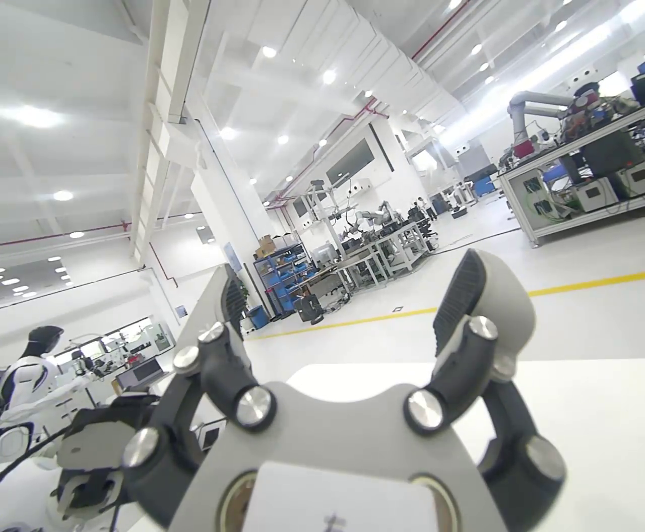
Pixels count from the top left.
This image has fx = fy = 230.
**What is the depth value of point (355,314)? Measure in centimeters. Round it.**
334 cm.

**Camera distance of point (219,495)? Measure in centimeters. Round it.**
4 cm.

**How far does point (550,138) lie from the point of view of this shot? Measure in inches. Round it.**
112 in.

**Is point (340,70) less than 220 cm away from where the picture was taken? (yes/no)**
No.

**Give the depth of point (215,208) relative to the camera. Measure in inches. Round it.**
202 in.

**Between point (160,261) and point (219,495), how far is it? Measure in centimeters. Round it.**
818 cm.

